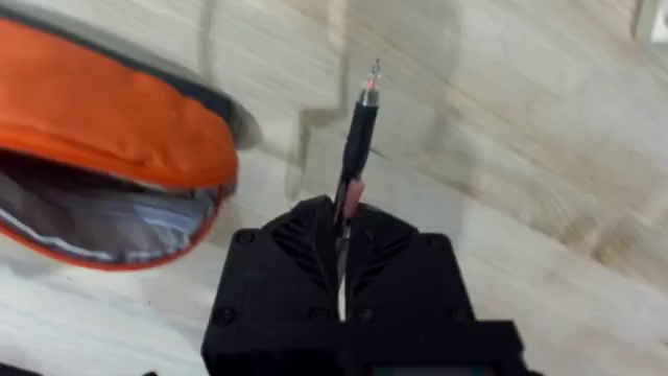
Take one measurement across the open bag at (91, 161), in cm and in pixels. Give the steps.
Real size ≈ 12.7 cm
Endpoints: (54, 257), (132, 59)
Size in pixels = sqrt((132 - 54)^2 + (257 - 59)^2) = 213 px
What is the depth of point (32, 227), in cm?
20.1
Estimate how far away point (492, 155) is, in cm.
27.4
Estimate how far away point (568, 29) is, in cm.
23.3
